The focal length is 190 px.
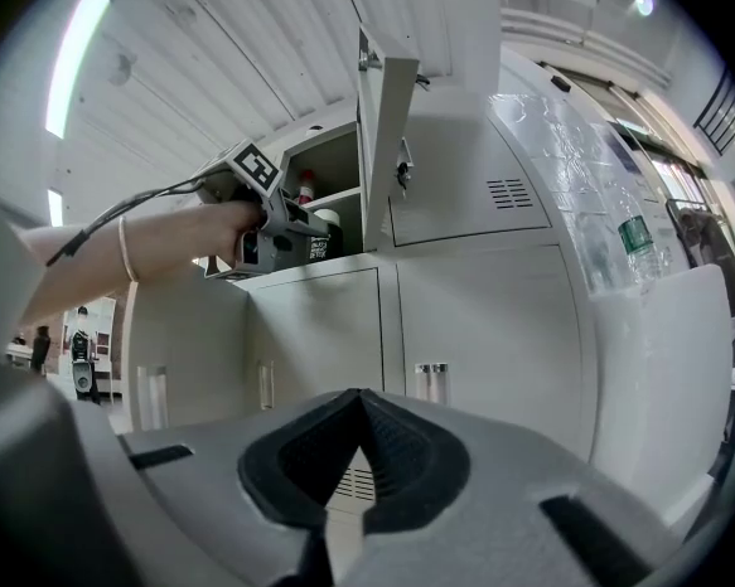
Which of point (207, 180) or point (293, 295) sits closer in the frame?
point (207, 180)

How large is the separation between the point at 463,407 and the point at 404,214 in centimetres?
30.0

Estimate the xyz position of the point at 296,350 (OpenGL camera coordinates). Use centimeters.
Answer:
(-12.0, -9.8, -30.5)

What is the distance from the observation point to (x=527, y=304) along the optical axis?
0.216m

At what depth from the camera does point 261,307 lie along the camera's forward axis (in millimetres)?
352

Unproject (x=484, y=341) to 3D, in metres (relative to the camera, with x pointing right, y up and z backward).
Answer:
(0.152, -0.062, -0.222)

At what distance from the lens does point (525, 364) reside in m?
0.199

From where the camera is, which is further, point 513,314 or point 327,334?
point 327,334

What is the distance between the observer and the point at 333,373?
0.910 ft

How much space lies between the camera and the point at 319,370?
0.935 feet

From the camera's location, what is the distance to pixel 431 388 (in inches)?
8.88

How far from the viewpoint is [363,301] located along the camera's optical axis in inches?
11.44

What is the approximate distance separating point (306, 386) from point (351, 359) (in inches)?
3.62

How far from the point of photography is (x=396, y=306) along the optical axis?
0.274 metres

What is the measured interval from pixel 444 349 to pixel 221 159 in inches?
13.52

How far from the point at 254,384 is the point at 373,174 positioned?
1.315ft

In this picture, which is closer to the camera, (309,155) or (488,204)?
(488,204)
